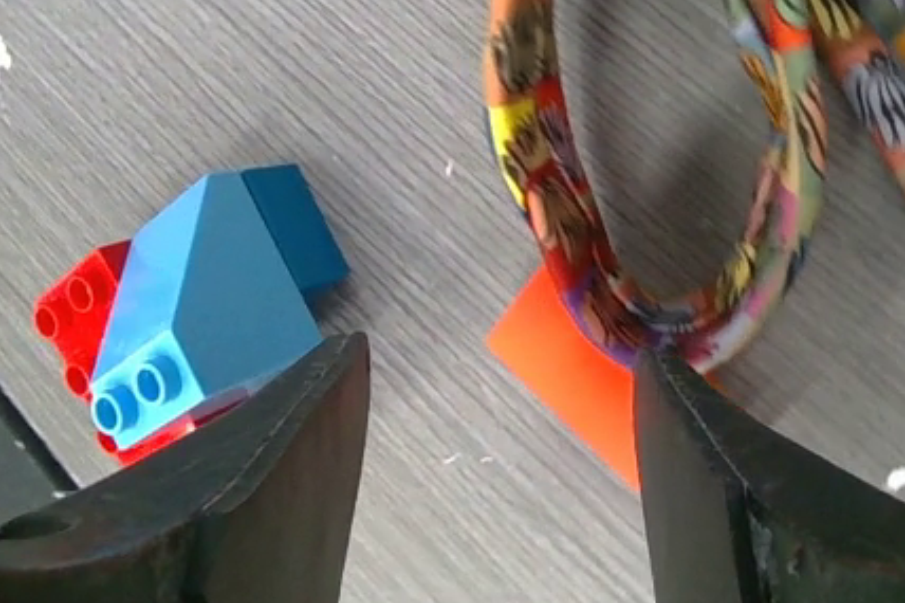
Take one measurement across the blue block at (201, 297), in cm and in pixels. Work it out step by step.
Real span ≈ 4.3 cm
Edges: (102, 347), (282, 257)
Apparent span = sqrt((282 - 102)^2 + (347 - 257)^2) = 201 px
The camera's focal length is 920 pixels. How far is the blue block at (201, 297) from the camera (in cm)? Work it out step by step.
Depth = focal length * real span / apparent span = 920 * 4.3 / 201 = 19.7 cm
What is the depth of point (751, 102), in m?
0.177
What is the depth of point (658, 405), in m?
0.119
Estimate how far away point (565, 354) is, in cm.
18.7
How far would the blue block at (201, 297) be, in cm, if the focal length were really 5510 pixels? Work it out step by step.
Depth = focal length * real span / apparent span = 5510 * 4.3 / 201 = 117.9 cm
